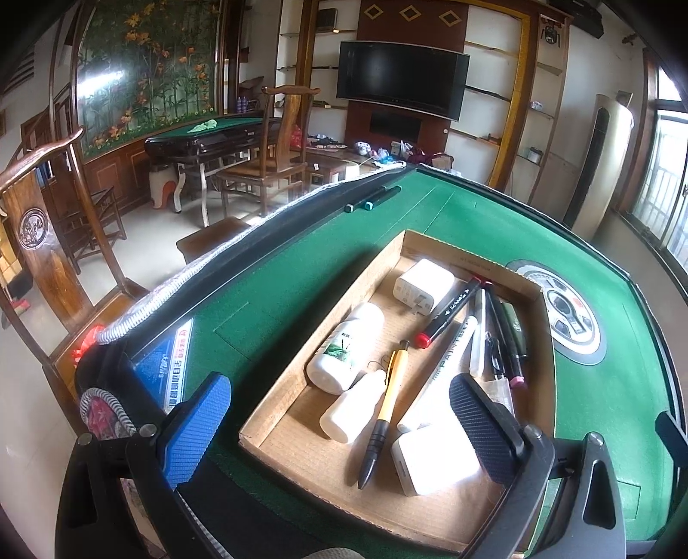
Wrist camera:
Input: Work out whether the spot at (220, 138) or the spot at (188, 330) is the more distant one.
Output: the spot at (220, 138)
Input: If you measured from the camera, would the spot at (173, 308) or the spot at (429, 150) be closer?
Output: the spot at (173, 308)
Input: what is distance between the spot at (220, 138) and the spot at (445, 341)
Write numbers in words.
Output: one hundred sixty-nine centimetres
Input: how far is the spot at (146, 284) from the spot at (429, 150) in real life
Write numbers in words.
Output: two hundred fifty-eight centimetres
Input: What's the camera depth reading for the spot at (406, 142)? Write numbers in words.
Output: two hundred twenty-two centimetres
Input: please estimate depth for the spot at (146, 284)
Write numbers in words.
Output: one hundred thirty-one centimetres
